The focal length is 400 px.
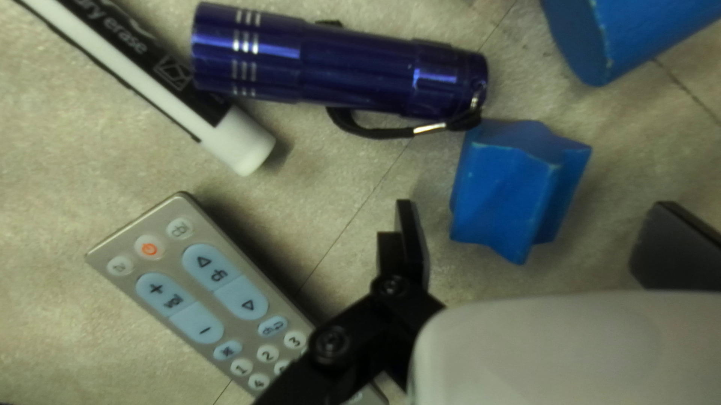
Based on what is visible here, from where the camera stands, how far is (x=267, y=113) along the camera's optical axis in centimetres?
14.4

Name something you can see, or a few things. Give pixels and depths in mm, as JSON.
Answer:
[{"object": "marker", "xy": [154, 71], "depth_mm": 117}, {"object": "remote control", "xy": [214, 278], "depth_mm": 154}, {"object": "blue torch", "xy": [361, 71], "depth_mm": 117}, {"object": "blue star-shaped block", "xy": [507, 188], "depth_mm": 132}]

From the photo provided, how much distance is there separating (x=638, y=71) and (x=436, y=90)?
88 mm

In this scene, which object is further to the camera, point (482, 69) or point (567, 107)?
point (567, 107)

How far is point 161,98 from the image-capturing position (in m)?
0.120

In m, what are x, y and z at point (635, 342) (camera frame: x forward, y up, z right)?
(0.071, -0.025, 0.049)

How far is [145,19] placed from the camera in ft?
0.409

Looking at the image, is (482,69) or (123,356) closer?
(482,69)

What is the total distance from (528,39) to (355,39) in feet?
0.214

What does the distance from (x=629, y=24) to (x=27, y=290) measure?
0.243 m

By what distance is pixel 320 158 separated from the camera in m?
0.156

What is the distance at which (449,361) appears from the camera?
2.77 inches

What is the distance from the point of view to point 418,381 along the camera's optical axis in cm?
7.1

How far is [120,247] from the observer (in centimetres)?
14.5

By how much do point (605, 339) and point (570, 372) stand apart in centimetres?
1.1

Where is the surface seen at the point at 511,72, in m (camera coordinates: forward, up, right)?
(0.146, 0.048, 0.055)

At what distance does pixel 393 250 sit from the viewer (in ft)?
0.425

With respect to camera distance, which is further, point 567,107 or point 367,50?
point 567,107
